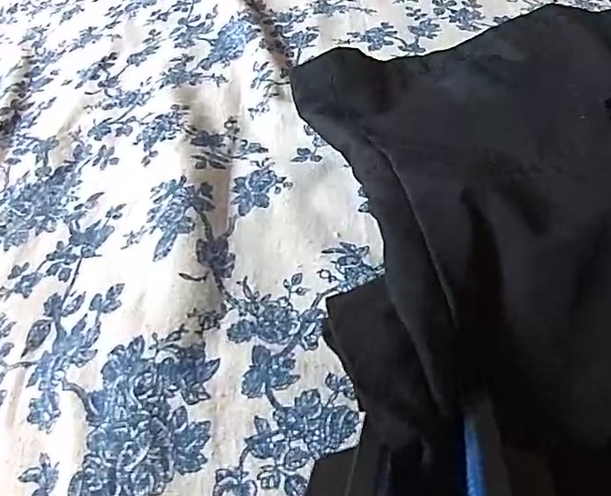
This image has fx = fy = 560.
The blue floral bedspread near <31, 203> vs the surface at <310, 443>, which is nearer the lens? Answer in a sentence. Weighing the blue floral bedspread near <31, 203> against the surface at <310, 443> for camera distance, the nearer is the surface at <310, 443>.
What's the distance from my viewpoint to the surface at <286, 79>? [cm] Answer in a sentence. Looking through the camera, the surface at <286, 79> is about 34.6 centimeters away.
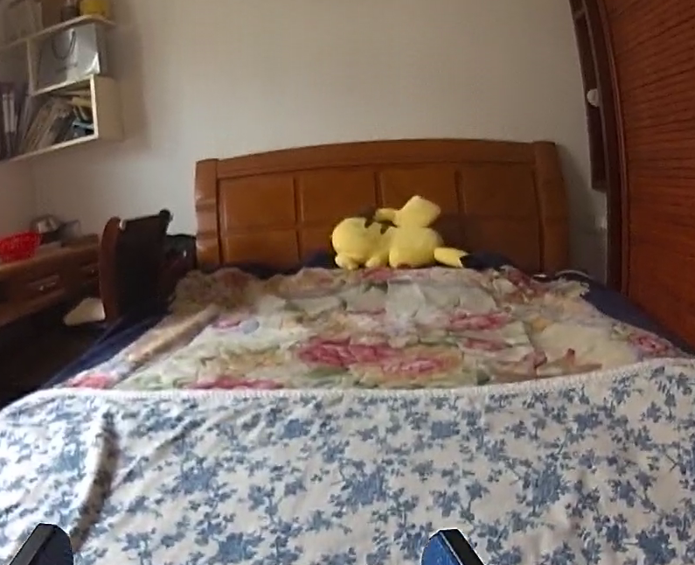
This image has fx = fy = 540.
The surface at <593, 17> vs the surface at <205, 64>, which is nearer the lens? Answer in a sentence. Weighing the surface at <593, 17> against the surface at <205, 64> for camera distance, the nearer is the surface at <593, 17>.
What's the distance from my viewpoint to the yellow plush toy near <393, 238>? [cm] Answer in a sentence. Looking through the camera, the yellow plush toy near <393, 238> is about 190.9 centimeters away.
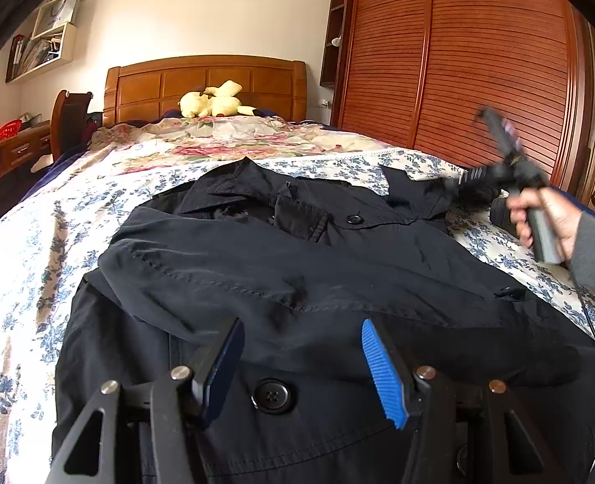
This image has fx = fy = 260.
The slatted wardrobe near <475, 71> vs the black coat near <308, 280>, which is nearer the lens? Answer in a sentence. Weighing the slatted wardrobe near <475, 71> against the black coat near <308, 280> for camera distance, the nearer is the black coat.
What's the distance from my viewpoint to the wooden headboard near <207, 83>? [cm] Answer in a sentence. Looking through the camera, the wooden headboard near <207, 83> is about 142.3 centimeters away.
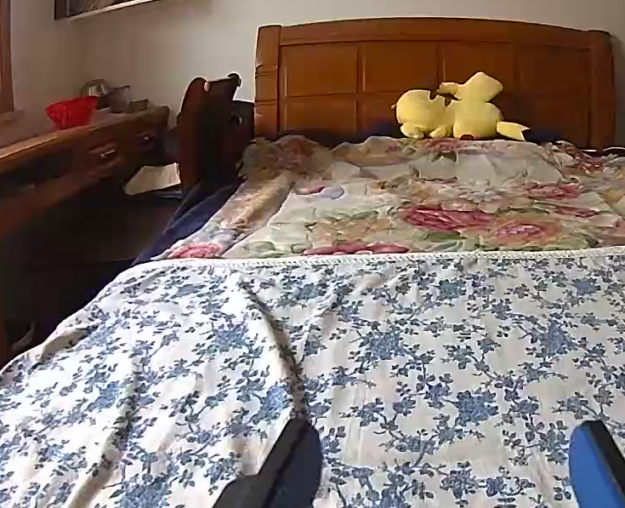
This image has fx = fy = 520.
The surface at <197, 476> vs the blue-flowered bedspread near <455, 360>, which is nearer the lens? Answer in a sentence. Weighing the surface at <197, 476> against the blue-flowered bedspread near <455, 360> for camera distance, the nearer is the surface at <197, 476>.
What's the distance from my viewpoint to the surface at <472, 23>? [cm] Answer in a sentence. Looking through the camera, the surface at <472, 23> is about 190.6 centimeters away.
